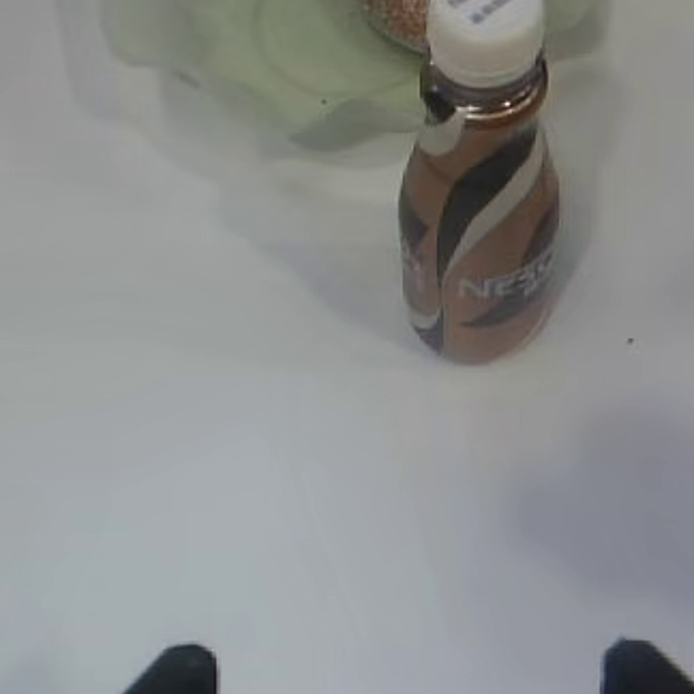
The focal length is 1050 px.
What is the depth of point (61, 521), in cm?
41.1
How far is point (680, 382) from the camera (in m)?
0.42
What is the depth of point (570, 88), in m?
0.48
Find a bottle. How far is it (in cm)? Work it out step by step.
Pixel: (478, 195)
Edge pixels: (410, 161), (549, 161)
Size in the image = 549 - 410 = 139 px
Physical size ≈ 4.4 cm
Depth = focal length · physical size / size in the image = 1050 · 4.4 / 139 = 33.2 cm
